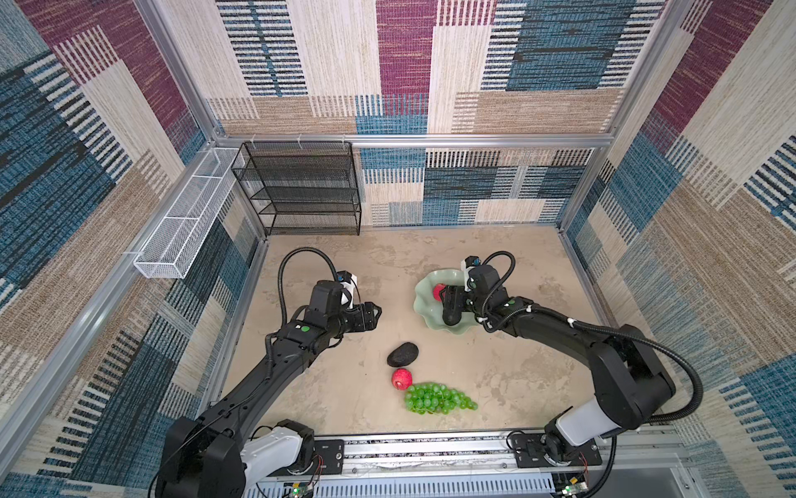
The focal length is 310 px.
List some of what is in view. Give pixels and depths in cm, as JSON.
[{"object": "green grape bunch", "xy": [421, 398], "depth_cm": 80.2}, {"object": "black wire shelf rack", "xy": [294, 188], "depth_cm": 112.2}, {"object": "white wire mesh basket", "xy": [171, 252], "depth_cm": 71.4}]
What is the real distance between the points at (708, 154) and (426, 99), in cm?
66.4
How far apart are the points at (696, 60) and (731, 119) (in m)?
0.181
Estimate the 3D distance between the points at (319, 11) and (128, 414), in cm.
96.9
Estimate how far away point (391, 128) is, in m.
0.960
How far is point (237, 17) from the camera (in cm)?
72.8
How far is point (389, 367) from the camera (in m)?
0.870
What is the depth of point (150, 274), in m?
0.672
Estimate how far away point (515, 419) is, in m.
0.804
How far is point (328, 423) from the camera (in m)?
0.805
